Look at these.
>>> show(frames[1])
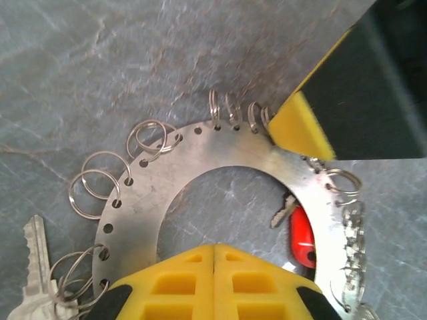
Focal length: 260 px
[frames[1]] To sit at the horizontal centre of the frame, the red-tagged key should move left.
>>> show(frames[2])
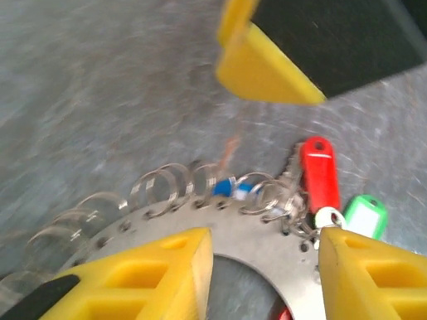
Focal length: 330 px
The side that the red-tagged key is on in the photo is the right.
